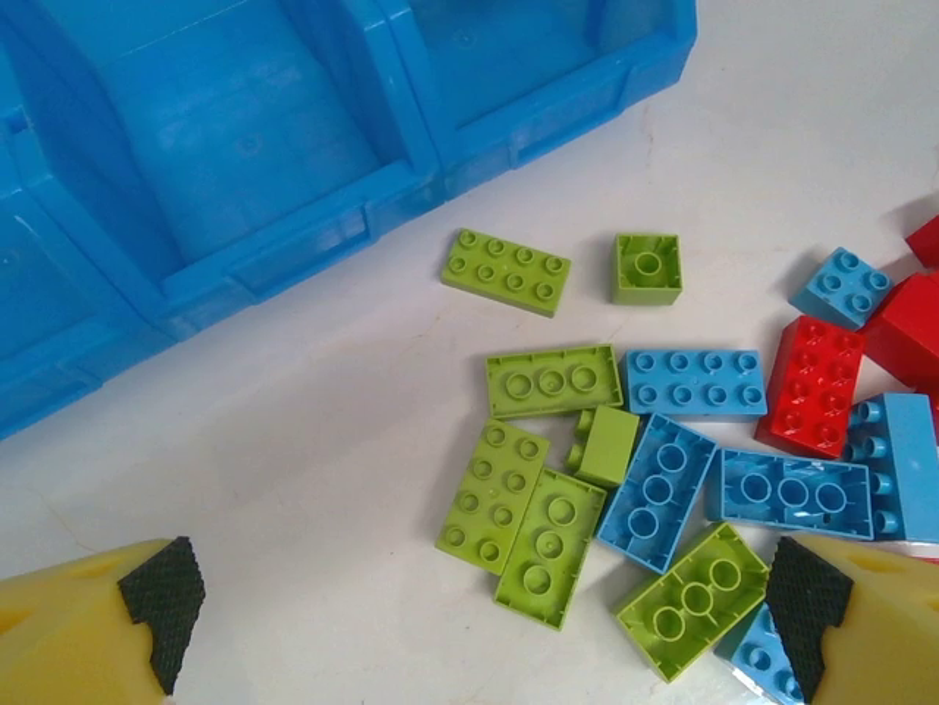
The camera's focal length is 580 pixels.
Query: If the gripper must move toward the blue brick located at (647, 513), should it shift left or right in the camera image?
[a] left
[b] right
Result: [b]
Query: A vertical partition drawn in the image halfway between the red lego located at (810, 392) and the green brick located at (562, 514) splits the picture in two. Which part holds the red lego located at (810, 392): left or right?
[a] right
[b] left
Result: [a]
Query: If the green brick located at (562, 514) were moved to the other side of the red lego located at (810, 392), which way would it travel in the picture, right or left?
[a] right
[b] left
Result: [a]
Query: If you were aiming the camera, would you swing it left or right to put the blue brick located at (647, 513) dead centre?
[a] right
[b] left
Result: [a]
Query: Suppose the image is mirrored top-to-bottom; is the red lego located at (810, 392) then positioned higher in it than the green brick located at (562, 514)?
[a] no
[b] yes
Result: [a]
